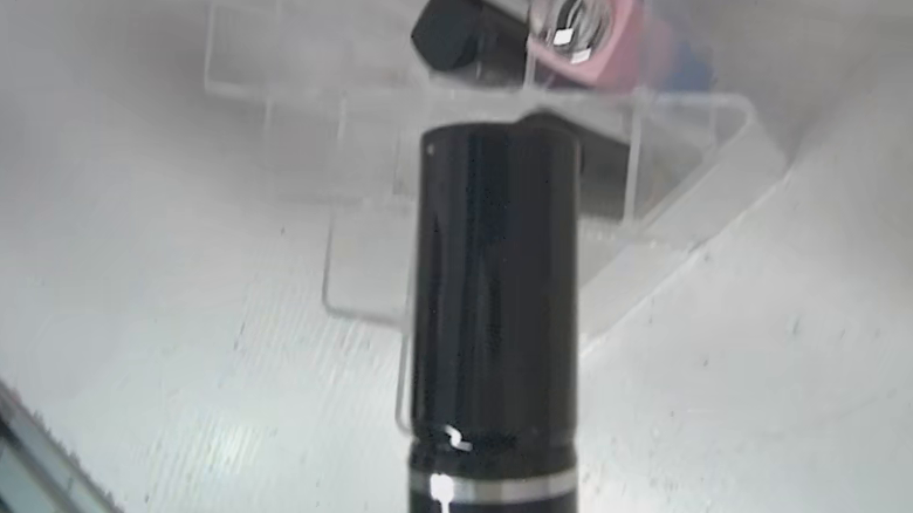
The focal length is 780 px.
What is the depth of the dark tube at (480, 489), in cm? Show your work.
Physical size ≈ 2.0 cm
Edges: (410, 489), (575, 489)
Apparent size = 575 − 410 = 165 px
Depth = focal length × physical size / apparent size = 780 × 2.0 / 165 = 9.5 cm
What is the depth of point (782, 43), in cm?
21.6
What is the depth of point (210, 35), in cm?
32.7
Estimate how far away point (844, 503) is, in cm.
20.1
